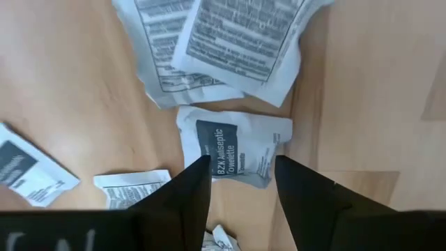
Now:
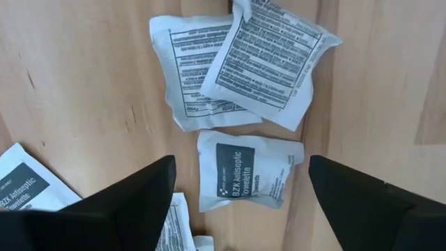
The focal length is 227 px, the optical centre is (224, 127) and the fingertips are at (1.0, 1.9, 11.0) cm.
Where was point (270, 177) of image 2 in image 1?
[256, 155]
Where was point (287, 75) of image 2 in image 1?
[268, 43]
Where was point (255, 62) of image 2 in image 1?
[229, 28]
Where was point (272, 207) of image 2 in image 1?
[257, 186]
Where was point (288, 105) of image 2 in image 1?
[271, 78]
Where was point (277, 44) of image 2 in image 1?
[254, 5]
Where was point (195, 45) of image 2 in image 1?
[163, 10]
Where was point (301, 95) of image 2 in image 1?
[286, 65]
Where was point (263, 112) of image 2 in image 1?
[243, 86]
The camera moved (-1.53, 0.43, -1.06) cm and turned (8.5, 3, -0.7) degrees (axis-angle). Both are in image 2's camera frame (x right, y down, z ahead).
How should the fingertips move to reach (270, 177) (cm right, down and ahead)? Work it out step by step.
Match in image 1: (256, 155)
Lens distortion: small
With the camera's turn undone = (256, 155) rotated by (-8.5, -3, 0.7) degrees = (244, 190)
Disparity in x = 244 - 270 = -26 px
Pixels from centre = 244 - 224 = 20 px
Depth = (focal length * move right - pixels from centre * move ahead) / disparity = (227 * (-1.53) - 20 * (-1.06)) / (-26) = (-347.31 - (-21.2)) / (-26) = -326.11 / (-26) = 12.5 cm
Right of the camera = (x - centre x) * depth / focal length = (270 - 224) * 12.5 / 227 = 2.5 cm
Down from the camera = (y - centre y) * depth / focal length = (177 - 127) * 12.5 / 227 = 2.8 cm
Offset = (right, down, depth) - fingertips = (2.5, 2.8, 12.5) - (1.0, 1.9, 11.0) = (1.5, 0.9, 1.5) cm
Is that point where the fingertips would close? maybe
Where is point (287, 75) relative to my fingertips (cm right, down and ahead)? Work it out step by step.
Match in image 1: (268, 43)
Lens distortion: small
With the camera's turn undone = (268, 43) rotated by (-8.5, -3, 0.7) degrees = (255, 81)
Disparity in x = 255 - 287 = -32 px
Pixels from centre = 255 - 224 = 31 px
Depth = (focal length * move right - pixels from centre * move ahead) / disparity = (227 * (-1.53) - 31 * (-1.06)) / (-32) = (-347.31 - (-32.86)) / (-32) = -314.45 / (-32) = 9.8 cm
Right of the camera = (x - centre x) * depth / focal length = (287 - 224) * 9.8 / 227 = 2.7 cm
Down from the camera = (y - centre y) * depth / focal length = (75 - 127) * 9.8 / 227 = -2.2 cm
Offset = (right, down, depth) - fingertips = (2.7, -2.2, 9.8) - (1.0, 1.9, 11.0) = (1.7, -4.1, -1.2) cm
Is that point where the fingertips would close? no
